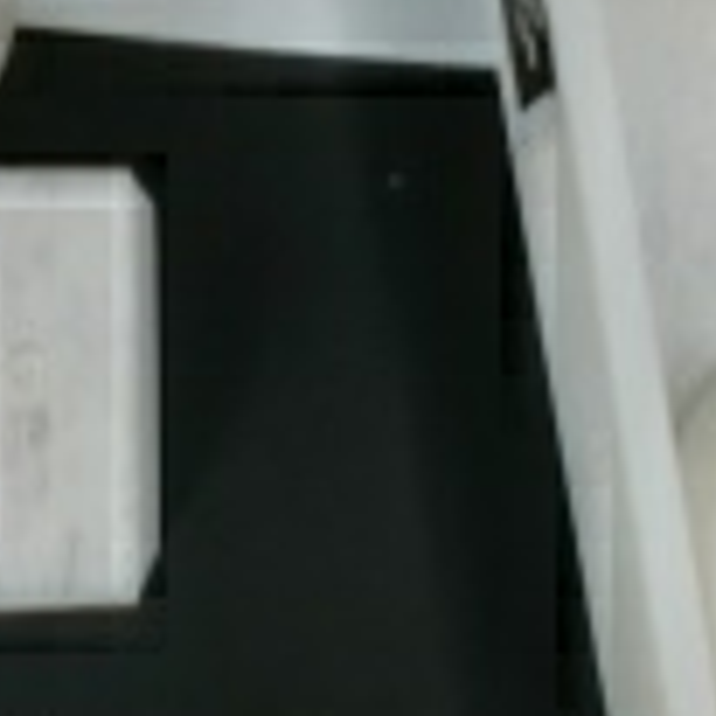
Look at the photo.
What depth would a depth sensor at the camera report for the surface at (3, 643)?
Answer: About 164mm
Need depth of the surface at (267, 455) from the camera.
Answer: About 168mm
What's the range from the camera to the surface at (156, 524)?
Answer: About 158mm
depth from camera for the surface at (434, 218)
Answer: About 170mm
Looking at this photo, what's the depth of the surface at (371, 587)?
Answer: About 169mm
